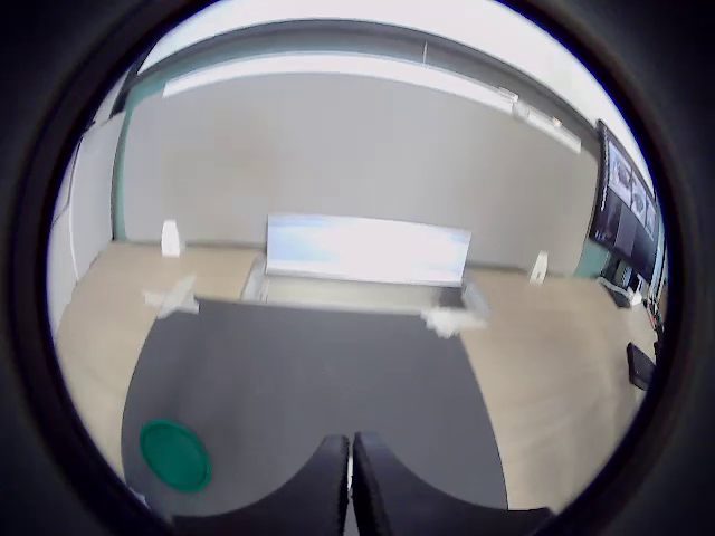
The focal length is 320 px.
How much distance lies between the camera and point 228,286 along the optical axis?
0.397m

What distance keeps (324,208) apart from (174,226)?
0.259m

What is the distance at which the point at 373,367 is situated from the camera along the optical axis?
0.318 m

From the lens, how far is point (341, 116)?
37.1 cm

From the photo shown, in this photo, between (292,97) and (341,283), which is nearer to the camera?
(292,97)

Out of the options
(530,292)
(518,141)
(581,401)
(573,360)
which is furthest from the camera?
(530,292)

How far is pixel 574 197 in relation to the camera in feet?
1.489

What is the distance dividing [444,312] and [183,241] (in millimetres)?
428

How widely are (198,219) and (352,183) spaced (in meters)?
0.250

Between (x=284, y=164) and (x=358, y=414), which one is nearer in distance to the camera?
(x=358, y=414)

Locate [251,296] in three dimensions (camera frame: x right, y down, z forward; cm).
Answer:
(-14.3, 2.6, 39.8)

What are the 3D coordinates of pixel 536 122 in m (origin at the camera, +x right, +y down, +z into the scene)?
(0.304, -0.267, 0.373)

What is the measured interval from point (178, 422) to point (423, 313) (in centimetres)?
33.7

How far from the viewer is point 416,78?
0.341 meters

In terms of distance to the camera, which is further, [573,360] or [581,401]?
[573,360]

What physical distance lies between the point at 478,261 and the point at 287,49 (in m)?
0.494

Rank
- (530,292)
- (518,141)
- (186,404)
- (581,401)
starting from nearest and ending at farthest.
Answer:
(186,404), (581,401), (518,141), (530,292)

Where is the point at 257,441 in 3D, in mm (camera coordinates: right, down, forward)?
(-89, 143, 219)

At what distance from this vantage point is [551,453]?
20.8cm

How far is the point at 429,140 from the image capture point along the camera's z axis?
397 mm

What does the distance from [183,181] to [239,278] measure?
188mm

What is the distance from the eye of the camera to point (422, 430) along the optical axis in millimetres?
255

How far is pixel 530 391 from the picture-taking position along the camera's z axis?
0.299m
